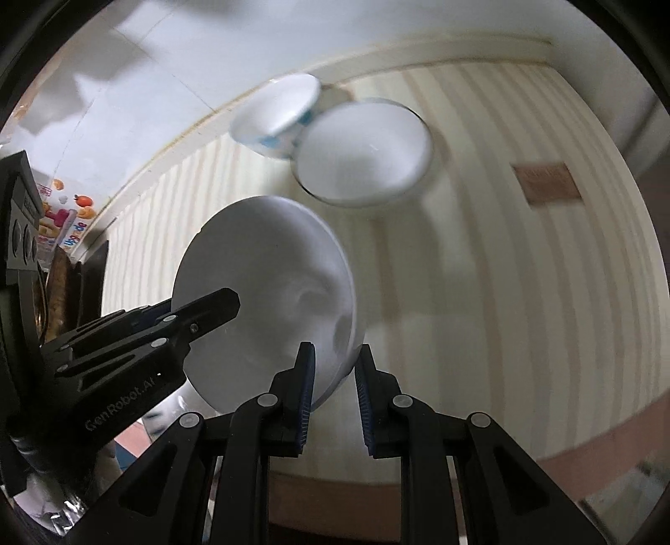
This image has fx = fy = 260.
Q: Let me know whether the spot at pixel [320, 417] is farther from the camera than 520 millimetres. Answer yes or no.
A: no
Q: Let me know whether the spot at pixel [289, 122] is farther from the camera than 100 millimetres. Answer yes or no.
A: yes
Q: Let me know whether the spot at pixel [513, 339] is farther from the camera than 100 millimetres. Answer yes or no.
A: yes
Q: Let me know whether the spot at pixel [280, 476] is farther from the camera than 100 millimetres. Answer yes or no.
A: yes
Q: Let me know whether the spot at pixel [176, 365] is farther from the camera than 30 millimetres. Answer yes or no.
A: yes
